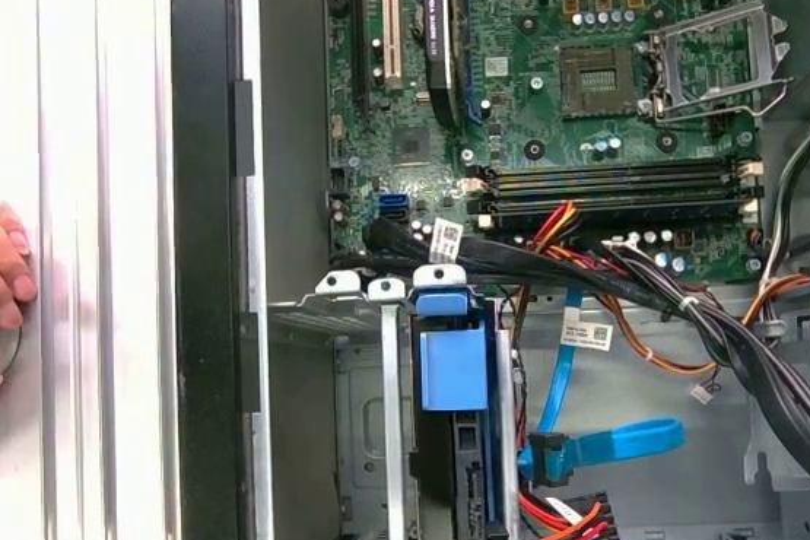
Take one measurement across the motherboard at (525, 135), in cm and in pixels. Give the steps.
Actual size ≈ 24.3 cm
Opposite edges: (330, 135), (756, 135)
Apparent size = 756 - 330 = 426 px
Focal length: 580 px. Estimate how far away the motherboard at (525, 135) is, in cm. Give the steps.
Depth = focal length · actual size / apparent size = 580 · 24.3 / 426 = 33.1 cm
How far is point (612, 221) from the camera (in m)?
0.315
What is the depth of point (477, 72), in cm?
33.6
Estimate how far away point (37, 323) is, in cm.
36.9
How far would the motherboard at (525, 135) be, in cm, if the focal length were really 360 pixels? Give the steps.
Depth = focal length · actual size / apparent size = 360 · 24.3 / 426 = 20.5 cm
